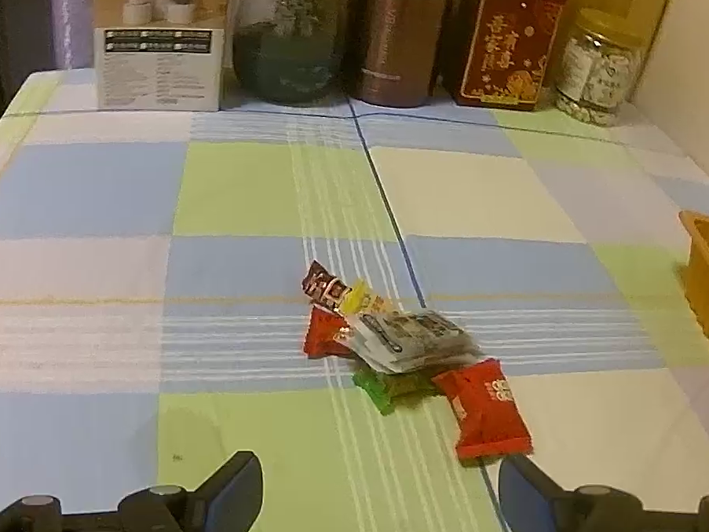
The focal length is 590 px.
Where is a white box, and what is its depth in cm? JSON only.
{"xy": [164, 27], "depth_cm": 49.7}
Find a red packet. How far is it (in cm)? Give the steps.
Position in the image: (488, 409)
Endpoints: (457, 422), (514, 403)
Size in pixels = √((514 - 457)² + (422 - 403)²) = 60 px
Actual size ≈ 3.5 cm
Depth = focal length · actual size / size in pixels = 590 · 3.5 / 60 = 34.4 cm
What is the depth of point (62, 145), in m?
0.49
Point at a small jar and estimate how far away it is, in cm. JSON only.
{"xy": [597, 65], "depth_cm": 66.8}
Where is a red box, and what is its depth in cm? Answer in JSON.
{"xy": [506, 40], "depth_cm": 62.5}
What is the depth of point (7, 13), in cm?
58.4
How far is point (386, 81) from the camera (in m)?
0.63
